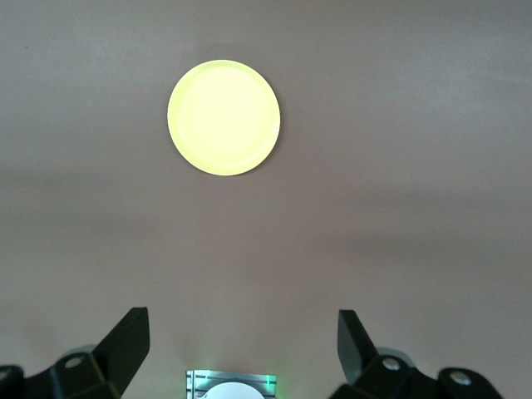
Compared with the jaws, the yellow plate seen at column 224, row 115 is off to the left.
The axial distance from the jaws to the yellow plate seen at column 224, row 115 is 15.6 in.
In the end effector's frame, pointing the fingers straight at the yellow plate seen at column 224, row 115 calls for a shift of 2.3 in to the left and 6.2 in up.
